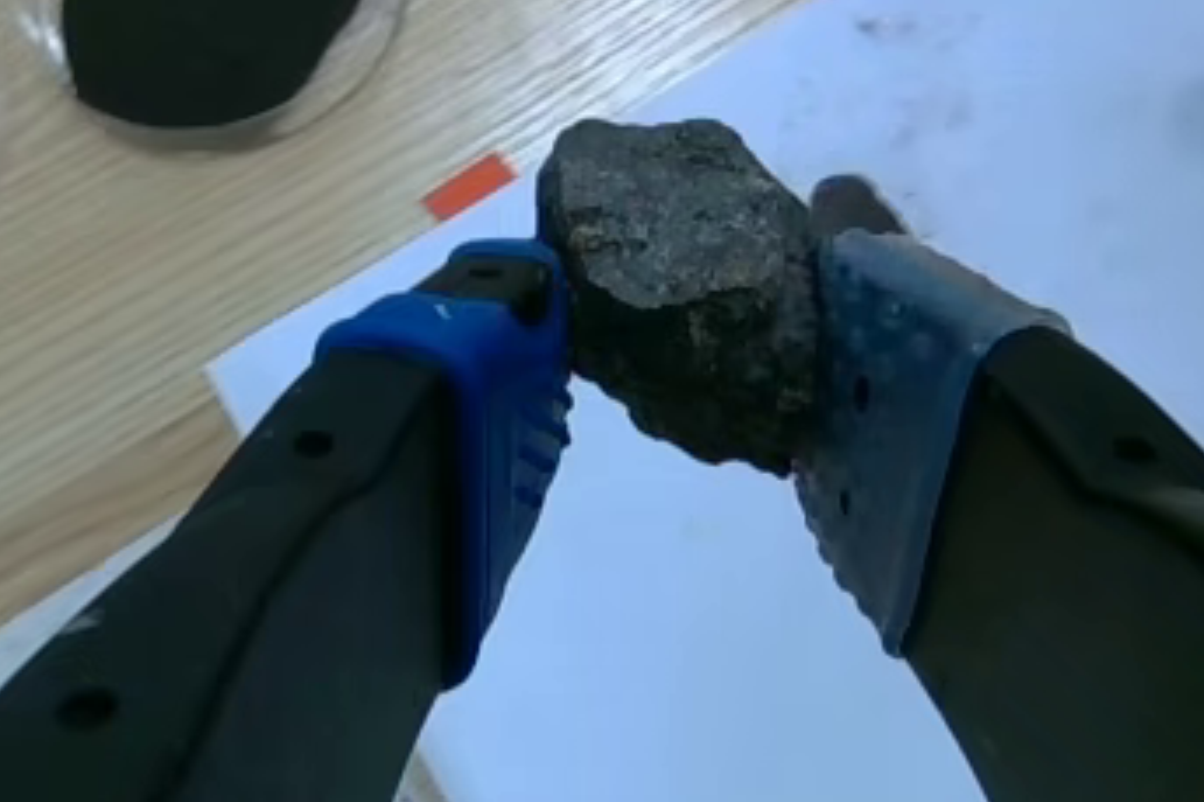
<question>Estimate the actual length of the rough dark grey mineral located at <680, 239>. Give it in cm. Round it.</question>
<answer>approximately 4 centimeters</answer>
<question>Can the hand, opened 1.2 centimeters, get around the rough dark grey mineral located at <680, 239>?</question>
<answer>no</answer>
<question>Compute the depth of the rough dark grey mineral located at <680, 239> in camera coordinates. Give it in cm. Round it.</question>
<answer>approximately 14 centimeters</answer>
